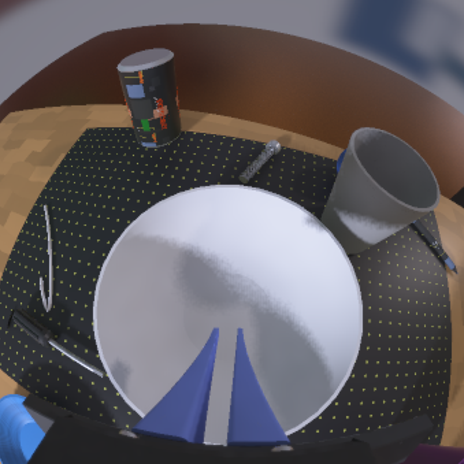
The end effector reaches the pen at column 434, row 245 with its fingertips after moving 0.26 metres to the right, 0.01 metres up and 0.15 metres forward.
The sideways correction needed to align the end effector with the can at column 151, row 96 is 0.10 metres to the left.
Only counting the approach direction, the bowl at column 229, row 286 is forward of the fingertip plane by 0.10 metres.
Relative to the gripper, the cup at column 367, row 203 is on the right.
